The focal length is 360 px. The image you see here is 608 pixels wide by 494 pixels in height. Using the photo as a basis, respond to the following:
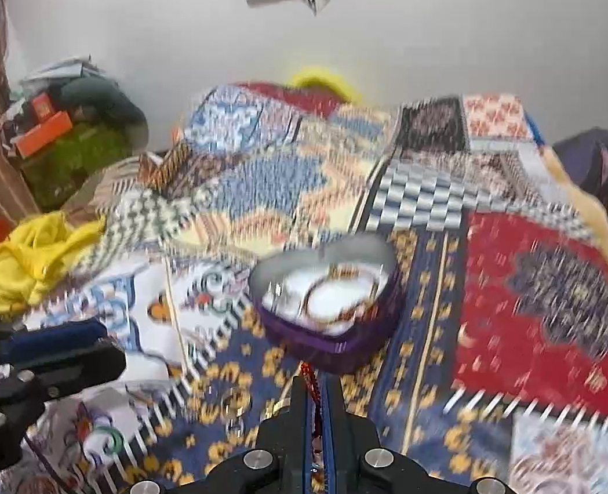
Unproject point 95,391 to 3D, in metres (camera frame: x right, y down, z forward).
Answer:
(-0.124, 0.080, 0.172)

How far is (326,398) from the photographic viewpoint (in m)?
0.10

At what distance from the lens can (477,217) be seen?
11.59 inches

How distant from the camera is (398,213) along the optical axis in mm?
322

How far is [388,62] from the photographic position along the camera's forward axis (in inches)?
49.13

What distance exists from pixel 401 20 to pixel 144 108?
49.58 inches

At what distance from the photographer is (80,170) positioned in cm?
141.0

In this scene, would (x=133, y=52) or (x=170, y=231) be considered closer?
(x=170, y=231)

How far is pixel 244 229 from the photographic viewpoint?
32.1 centimetres

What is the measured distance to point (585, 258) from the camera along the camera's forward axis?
0.757ft

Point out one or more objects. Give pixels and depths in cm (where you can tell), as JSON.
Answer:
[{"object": "yellow cloth", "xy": [31, 256], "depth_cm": 54.1}, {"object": "tin", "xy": [338, 346], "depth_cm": 18.2}, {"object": "red cord bracelet", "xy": [313, 381]}, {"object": "brown bracelet", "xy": [341, 291]}]

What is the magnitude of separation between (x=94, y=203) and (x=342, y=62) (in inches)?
41.15

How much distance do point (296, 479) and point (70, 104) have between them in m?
1.80

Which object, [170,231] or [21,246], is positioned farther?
[21,246]

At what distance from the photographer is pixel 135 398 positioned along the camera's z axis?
0.578 ft

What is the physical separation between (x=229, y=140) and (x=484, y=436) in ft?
2.02

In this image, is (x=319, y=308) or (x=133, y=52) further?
(x=133, y=52)

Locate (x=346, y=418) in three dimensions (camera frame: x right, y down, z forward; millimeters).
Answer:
(11, 45, 87)
